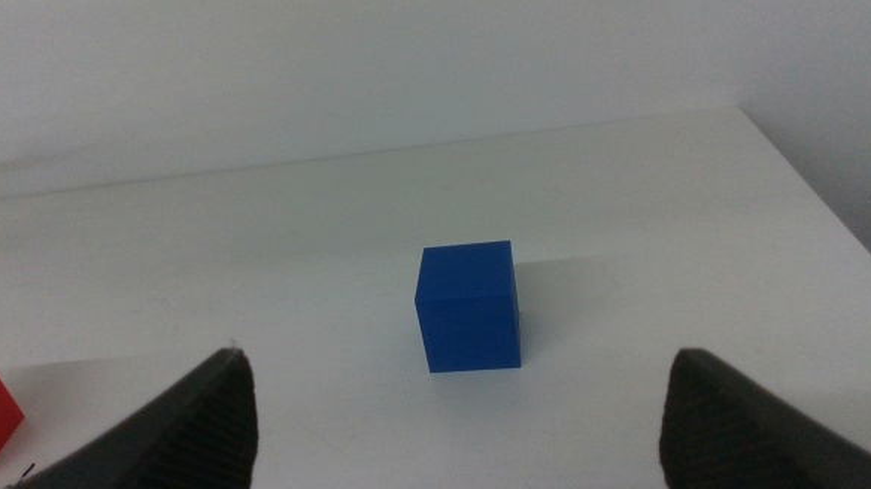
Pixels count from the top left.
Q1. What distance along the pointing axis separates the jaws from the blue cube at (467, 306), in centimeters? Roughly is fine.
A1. ~20cm

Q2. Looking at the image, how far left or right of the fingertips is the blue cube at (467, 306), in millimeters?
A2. right: 14mm

